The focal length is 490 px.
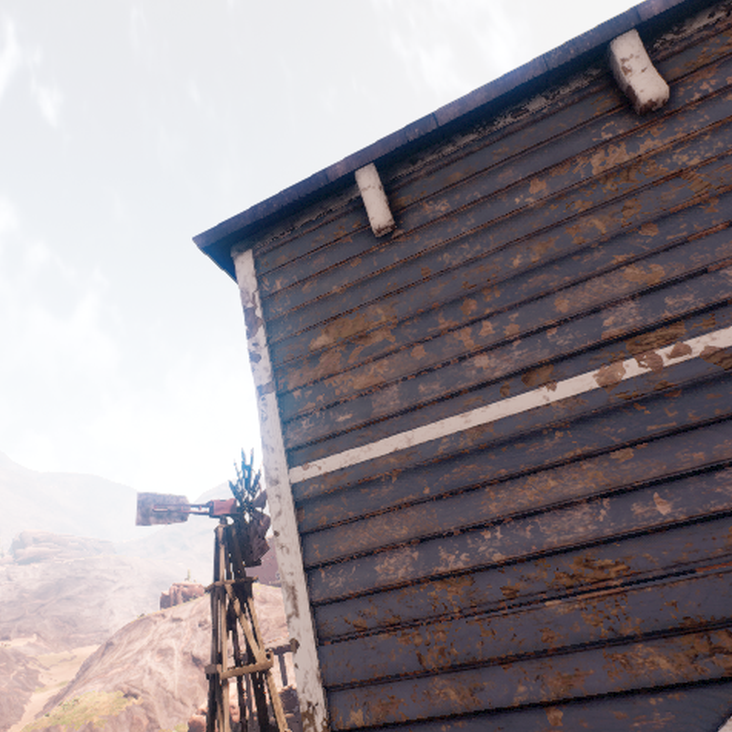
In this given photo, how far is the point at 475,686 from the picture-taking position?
244 centimetres

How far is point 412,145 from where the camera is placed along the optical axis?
3.71m

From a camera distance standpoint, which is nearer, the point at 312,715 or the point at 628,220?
the point at 312,715

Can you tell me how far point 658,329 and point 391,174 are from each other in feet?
7.01

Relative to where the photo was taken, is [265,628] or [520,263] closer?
[520,263]

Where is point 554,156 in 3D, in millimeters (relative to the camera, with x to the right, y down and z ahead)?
(1220, -1368, 3448)

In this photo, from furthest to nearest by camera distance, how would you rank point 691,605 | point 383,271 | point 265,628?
point 265,628 → point 383,271 → point 691,605

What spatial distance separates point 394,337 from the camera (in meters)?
3.35

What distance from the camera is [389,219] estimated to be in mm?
3606

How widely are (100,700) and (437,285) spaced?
39091 millimetres

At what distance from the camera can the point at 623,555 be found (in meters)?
2.47

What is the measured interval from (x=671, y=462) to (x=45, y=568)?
278 ft

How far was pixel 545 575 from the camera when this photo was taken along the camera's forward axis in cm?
254

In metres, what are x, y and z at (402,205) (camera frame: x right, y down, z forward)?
(0.25, -1.17, 3.73)

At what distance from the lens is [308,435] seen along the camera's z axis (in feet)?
10.8

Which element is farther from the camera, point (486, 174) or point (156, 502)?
point (156, 502)

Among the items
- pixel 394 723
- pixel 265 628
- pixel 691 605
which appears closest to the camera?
pixel 691 605

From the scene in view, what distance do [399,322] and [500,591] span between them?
5.77 ft

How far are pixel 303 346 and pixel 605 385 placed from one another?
1937 millimetres

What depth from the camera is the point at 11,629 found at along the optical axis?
55.9 meters

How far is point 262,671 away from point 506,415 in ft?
32.6

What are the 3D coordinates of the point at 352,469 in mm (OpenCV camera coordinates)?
(-91, 663, 3095)

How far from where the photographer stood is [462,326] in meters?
3.22
